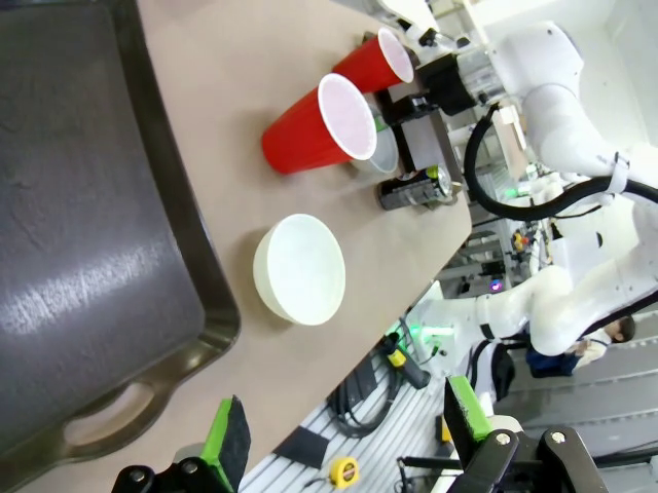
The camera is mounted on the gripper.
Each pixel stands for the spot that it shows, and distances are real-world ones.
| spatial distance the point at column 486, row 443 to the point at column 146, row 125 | 33 cm. |
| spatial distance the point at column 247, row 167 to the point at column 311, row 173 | 11 cm. |
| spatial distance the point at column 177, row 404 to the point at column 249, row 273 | 15 cm. |
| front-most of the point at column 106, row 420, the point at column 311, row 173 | The point at column 106, row 420. |
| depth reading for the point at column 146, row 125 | 29 cm. |
